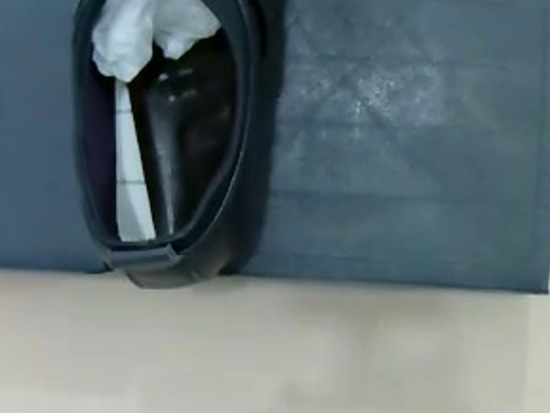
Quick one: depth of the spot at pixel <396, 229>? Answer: I'd say 32.4 cm.
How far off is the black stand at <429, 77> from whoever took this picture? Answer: The camera is 32.2 cm from the black stand at <429, 77>.
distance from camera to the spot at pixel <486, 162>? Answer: 31.9 cm from the camera.
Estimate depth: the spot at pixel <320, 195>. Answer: Roughly 32.9 cm.
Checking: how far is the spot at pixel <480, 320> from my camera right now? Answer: Looks like 37.3 cm.
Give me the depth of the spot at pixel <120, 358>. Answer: 39.1 cm, roughly.
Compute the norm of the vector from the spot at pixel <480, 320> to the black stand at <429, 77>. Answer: Best guess: 14.2 cm.
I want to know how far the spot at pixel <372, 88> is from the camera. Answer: 32.6 cm from the camera.
